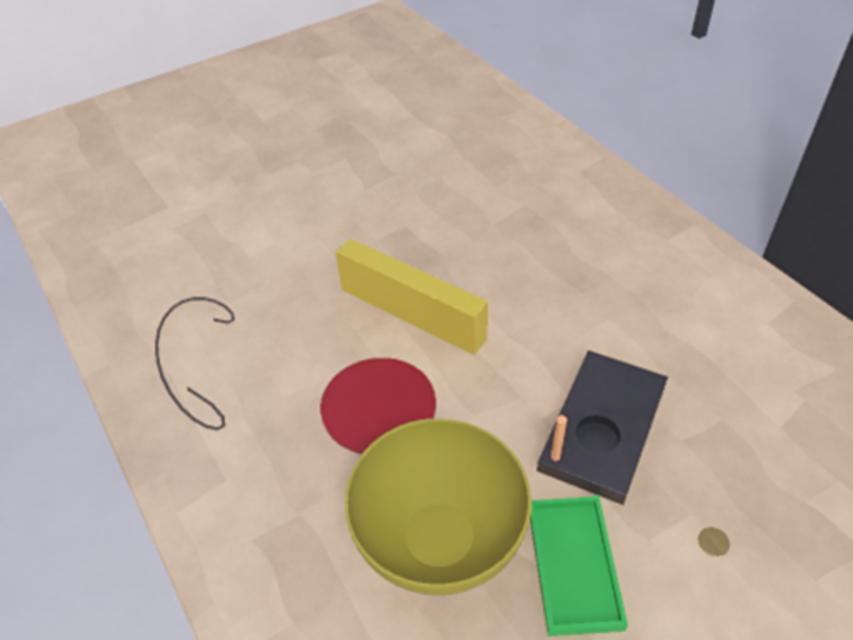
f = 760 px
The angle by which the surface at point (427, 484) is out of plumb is 50°.
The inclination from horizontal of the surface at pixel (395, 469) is 56°.
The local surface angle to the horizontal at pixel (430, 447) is 64°.
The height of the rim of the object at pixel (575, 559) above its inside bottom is 0.8 cm.
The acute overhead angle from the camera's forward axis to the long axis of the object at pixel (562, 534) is 1°.
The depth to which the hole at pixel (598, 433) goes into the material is 1.0 cm.
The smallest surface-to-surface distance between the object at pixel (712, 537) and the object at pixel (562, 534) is 6.3 cm.
